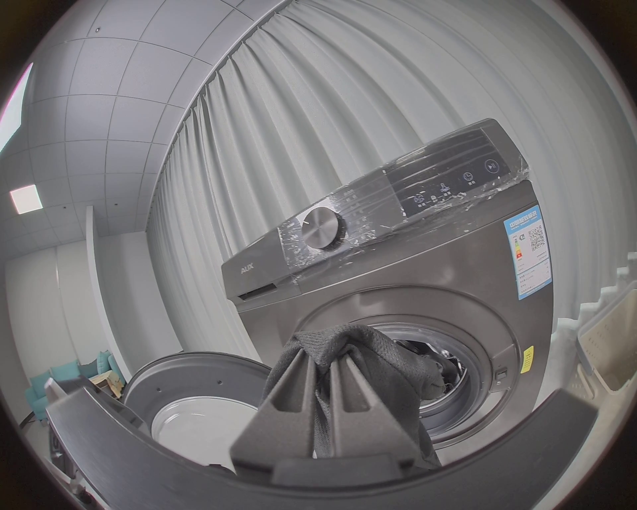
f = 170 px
Q1. Estimate depth: the point at (167,253). Tell me briefly.
A1. Around 2.129 metres.

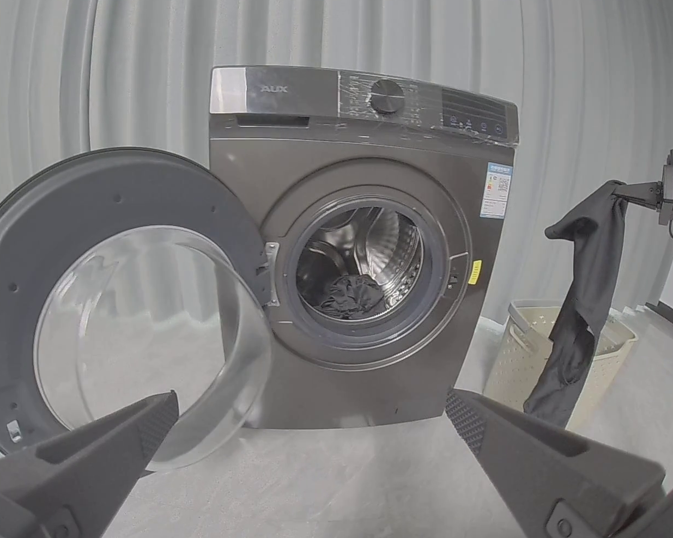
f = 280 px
Q2. Estimate depth: the point at (474,374). Tell me briefly.
A2. Around 0.988 metres.

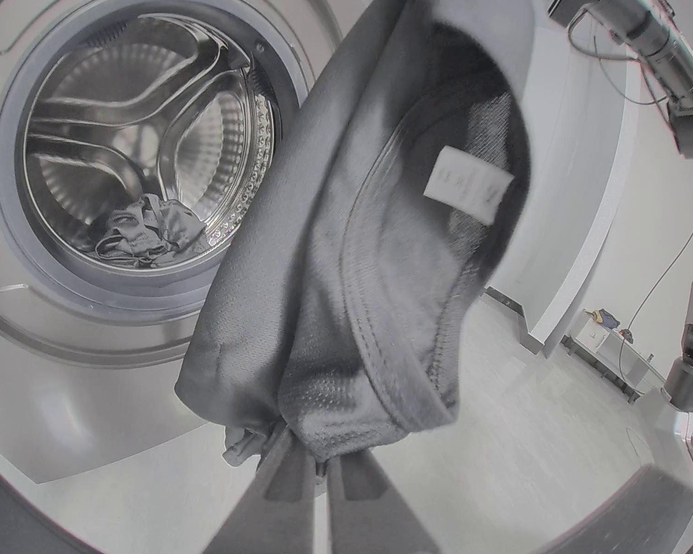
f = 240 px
Q3. Estimate depth: the point at (499,331). Tell me briefly.
A3. Around 1.522 metres.

